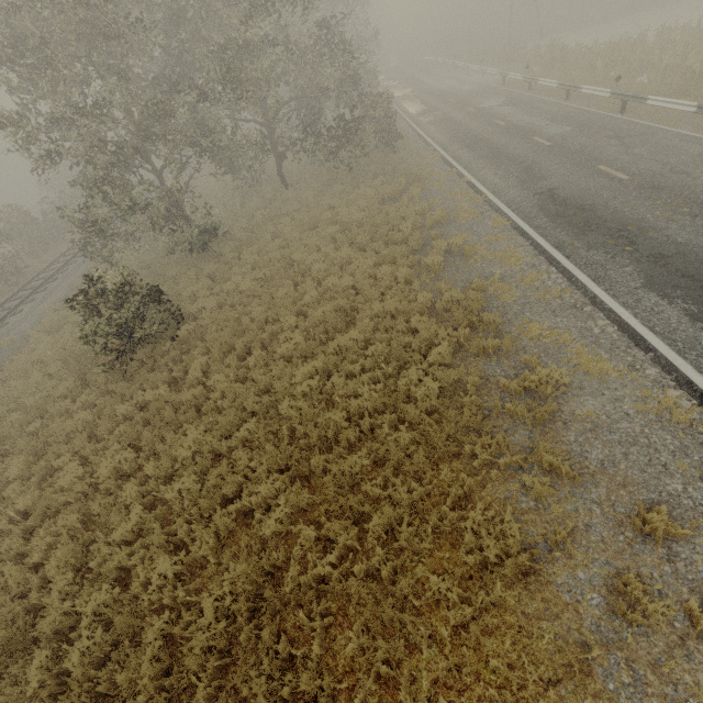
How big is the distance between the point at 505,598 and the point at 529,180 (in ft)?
44.7

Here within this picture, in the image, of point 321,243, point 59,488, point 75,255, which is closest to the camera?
point 59,488

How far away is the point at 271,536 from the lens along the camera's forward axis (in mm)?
6215

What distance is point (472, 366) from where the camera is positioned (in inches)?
302

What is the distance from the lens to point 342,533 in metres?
5.77

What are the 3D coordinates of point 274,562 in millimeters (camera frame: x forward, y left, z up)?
(5840, 1287, -3513)

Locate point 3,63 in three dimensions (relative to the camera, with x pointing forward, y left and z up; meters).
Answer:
(10.73, 10.61, 8.80)

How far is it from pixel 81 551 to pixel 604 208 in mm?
15563

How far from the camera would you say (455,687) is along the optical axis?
13.9ft

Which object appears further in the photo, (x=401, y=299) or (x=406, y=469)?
(x=401, y=299)

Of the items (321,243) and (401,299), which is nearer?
(401,299)

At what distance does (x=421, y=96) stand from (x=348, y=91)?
18.4 metres

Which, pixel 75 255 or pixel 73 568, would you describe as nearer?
pixel 73 568

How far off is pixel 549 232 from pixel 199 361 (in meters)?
11.0

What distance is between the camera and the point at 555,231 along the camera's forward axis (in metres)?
10.3

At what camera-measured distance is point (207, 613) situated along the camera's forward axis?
16.9ft

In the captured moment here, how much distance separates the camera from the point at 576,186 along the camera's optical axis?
1183cm

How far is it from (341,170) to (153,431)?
18360 millimetres

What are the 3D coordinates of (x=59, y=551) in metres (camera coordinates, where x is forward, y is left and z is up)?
(6.62, 5.50, -3.78)

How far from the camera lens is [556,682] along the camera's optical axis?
409 centimetres

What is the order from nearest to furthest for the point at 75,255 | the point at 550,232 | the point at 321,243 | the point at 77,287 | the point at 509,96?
the point at 550,232, the point at 321,243, the point at 77,287, the point at 75,255, the point at 509,96

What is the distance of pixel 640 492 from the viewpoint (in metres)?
5.13
